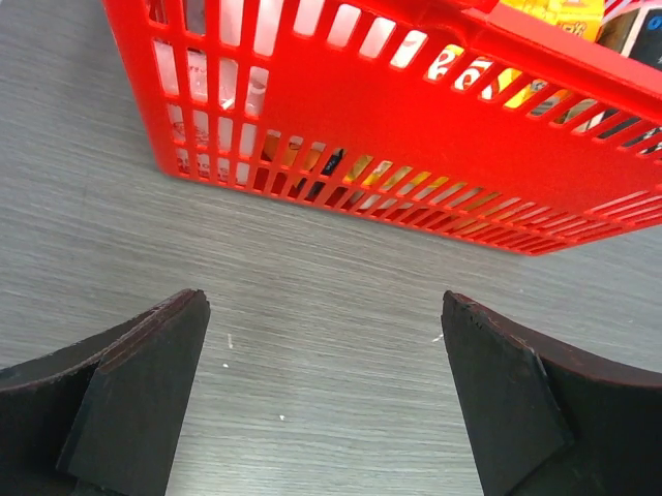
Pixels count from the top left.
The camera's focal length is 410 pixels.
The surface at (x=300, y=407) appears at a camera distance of 11.8 inches.
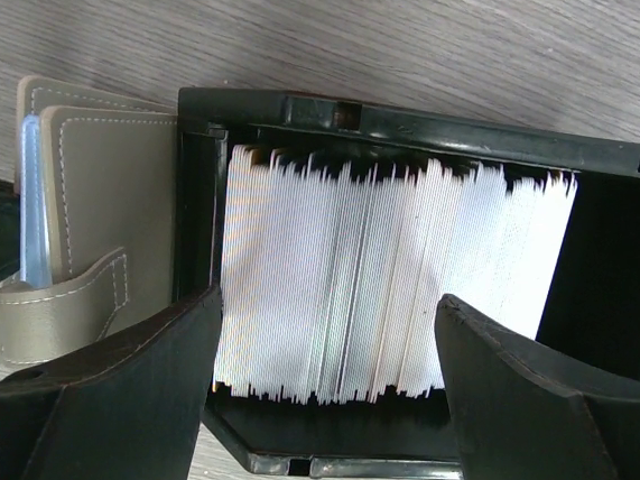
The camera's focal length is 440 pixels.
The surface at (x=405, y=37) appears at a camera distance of 7.2 inches.
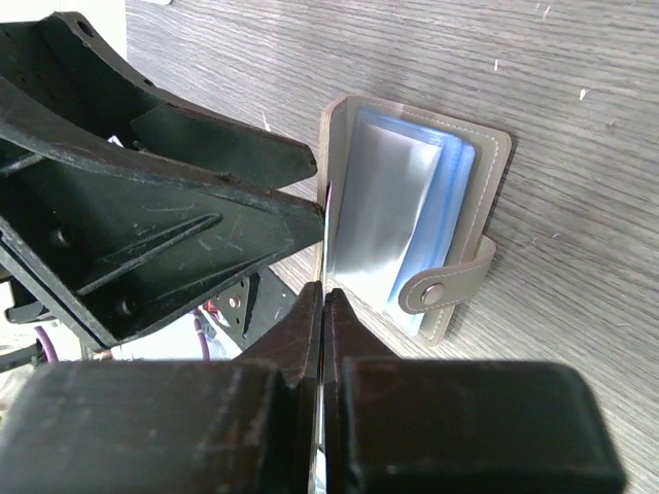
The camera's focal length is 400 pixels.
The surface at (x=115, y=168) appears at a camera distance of 4.3 inches.
